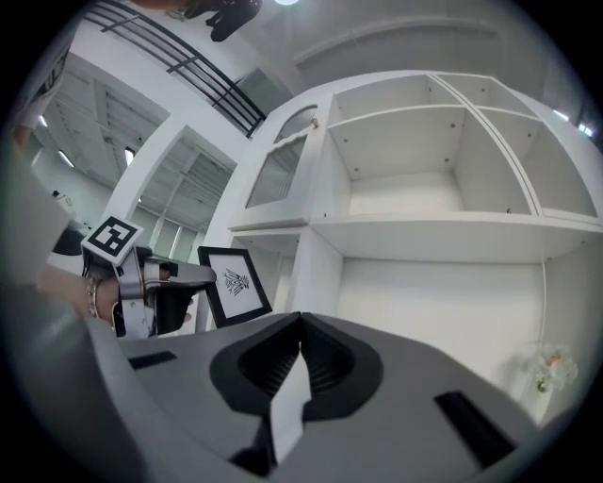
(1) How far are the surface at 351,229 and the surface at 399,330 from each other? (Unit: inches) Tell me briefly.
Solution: The surface at 351,229 and the surface at 399,330 are 12.3in apart.
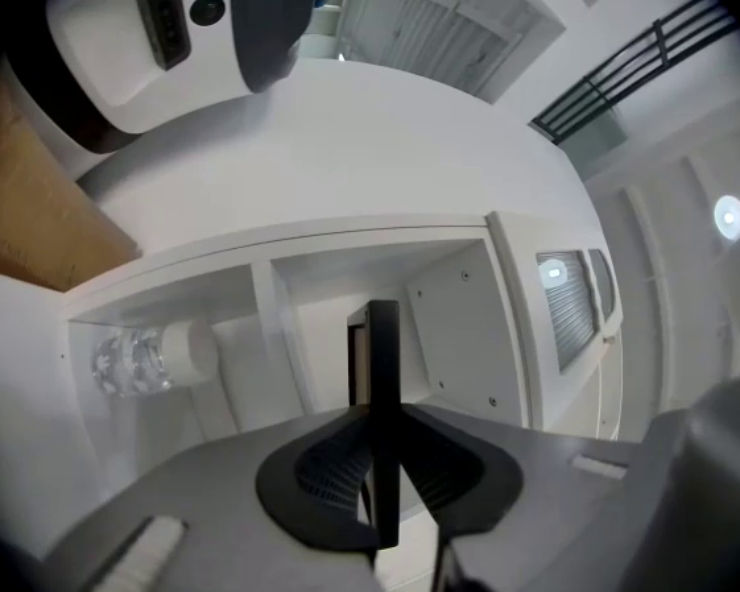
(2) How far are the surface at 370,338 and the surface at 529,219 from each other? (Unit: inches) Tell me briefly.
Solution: The surface at 370,338 and the surface at 529,219 are 11.9in apart.
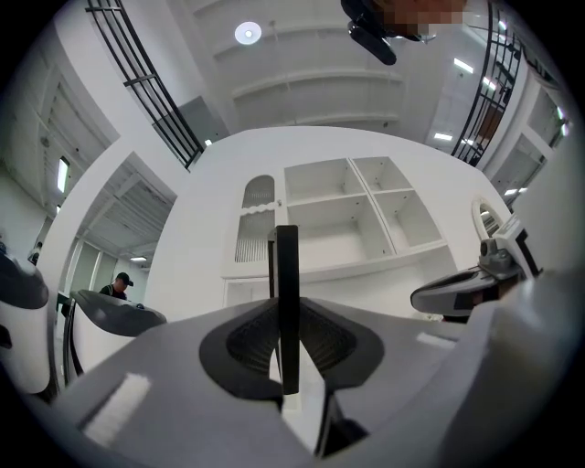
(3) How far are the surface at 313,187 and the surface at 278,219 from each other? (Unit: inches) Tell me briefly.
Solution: The surface at 313,187 and the surface at 278,219 are 18.8in apart.
